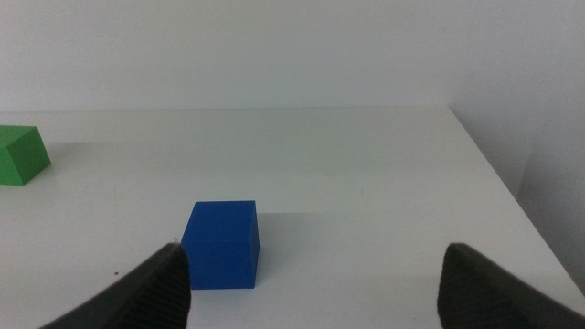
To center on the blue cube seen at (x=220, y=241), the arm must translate left.
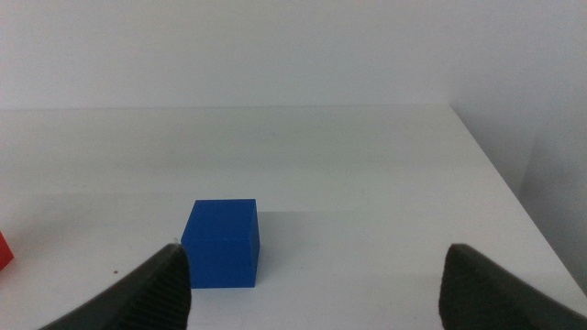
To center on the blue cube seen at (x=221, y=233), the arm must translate left.
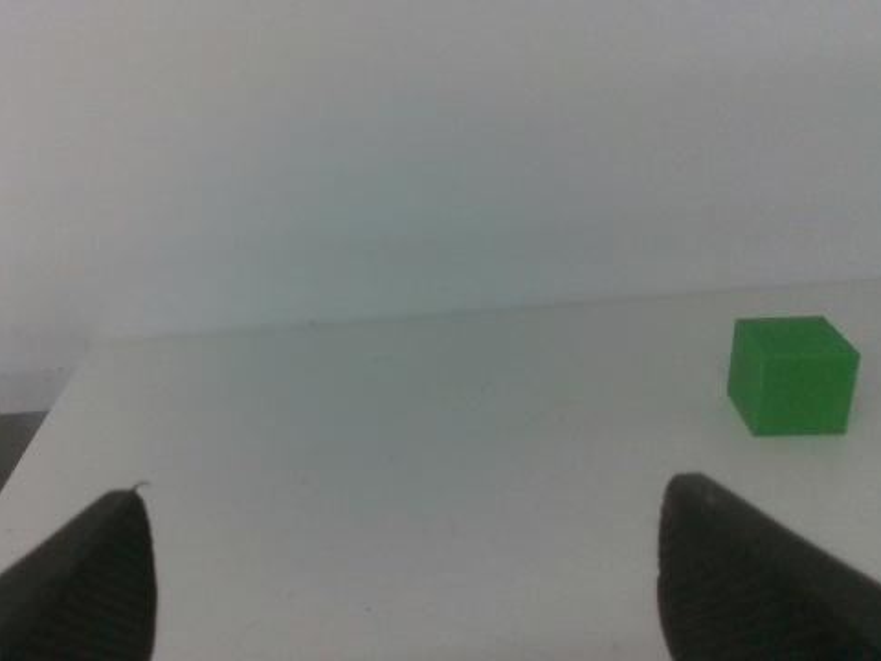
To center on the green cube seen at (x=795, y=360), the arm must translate right.
